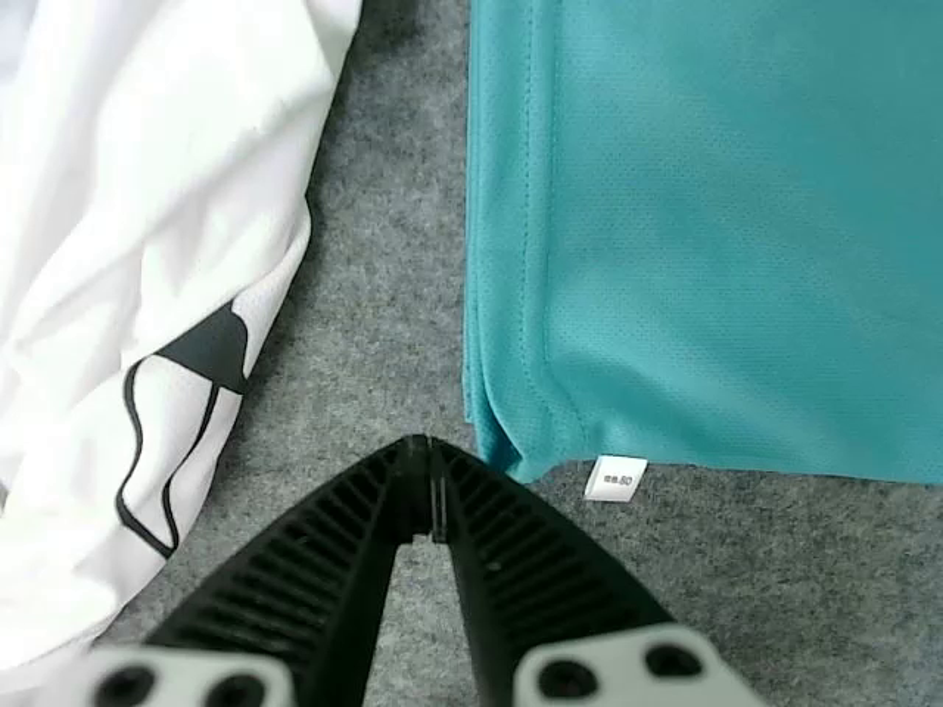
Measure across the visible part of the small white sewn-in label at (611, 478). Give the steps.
Actual size ≈ 1.5 cm
Opposite edges: (588, 477), (639, 481)
Size in the image = √((639 − 588)² + (481 − 477)²) = 51 px
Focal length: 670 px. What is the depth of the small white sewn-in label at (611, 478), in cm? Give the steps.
Depth = focal length × actual size ÷ size in the image = 670 × 1.5 ÷ 51 = 19.7 cm
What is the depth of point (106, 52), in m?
0.125
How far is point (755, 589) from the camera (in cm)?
21.1
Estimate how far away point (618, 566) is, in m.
0.092
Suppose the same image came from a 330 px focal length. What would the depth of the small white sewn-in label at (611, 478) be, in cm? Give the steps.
Depth = focal length × actual size ÷ size in the image = 330 × 1.5 ÷ 51 = 9.7 cm
